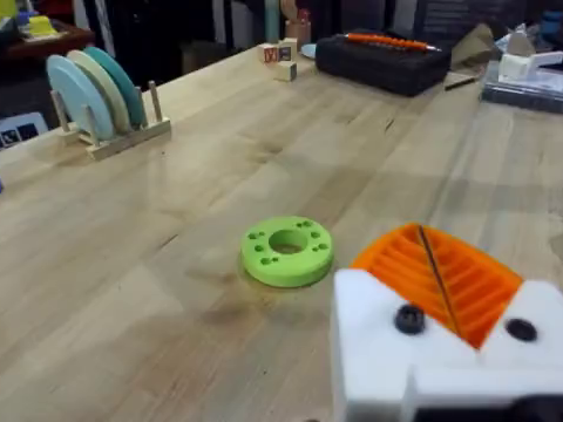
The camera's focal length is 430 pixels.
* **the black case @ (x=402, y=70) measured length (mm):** 258
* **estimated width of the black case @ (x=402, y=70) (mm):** 75
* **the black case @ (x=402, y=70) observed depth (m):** 0.768
